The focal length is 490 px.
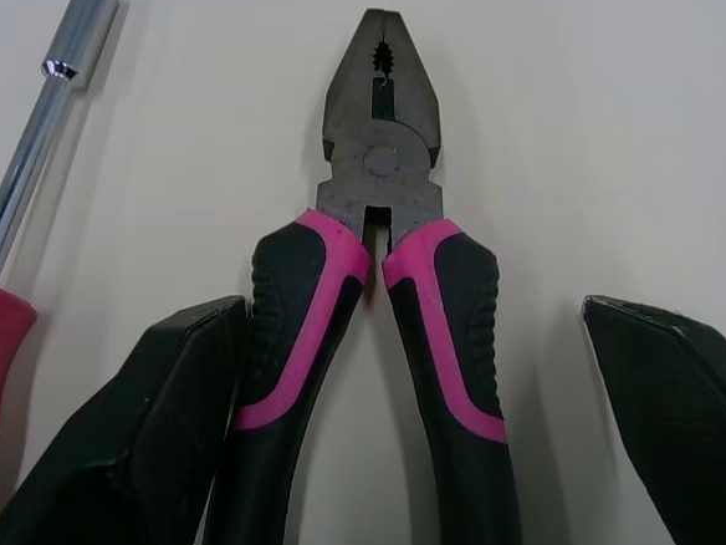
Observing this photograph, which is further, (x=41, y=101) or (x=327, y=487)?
(x=41, y=101)

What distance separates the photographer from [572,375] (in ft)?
0.334

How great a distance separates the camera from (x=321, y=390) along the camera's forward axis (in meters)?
0.100

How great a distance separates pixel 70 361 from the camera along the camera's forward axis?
0.102 meters

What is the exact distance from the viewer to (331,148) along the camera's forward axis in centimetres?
11.1

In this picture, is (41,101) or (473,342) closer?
(473,342)

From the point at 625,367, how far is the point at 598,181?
2.18 inches

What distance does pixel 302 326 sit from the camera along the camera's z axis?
0.286 feet

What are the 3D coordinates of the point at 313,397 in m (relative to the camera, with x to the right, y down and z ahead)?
(-0.009, 0.022, 0.087)

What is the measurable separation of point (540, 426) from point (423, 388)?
0.096 ft

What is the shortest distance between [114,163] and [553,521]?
125mm

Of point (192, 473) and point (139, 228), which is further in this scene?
point (139, 228)

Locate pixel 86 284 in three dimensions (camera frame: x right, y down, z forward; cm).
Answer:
(-6.1, 0.3, 10.9)

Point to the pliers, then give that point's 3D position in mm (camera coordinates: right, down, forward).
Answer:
(377, 178), at (3, -20, 104)

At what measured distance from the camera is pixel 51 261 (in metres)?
0.110

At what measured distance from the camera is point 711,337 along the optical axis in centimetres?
6.8

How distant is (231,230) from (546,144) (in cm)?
8.1

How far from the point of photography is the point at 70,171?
0.119 metres
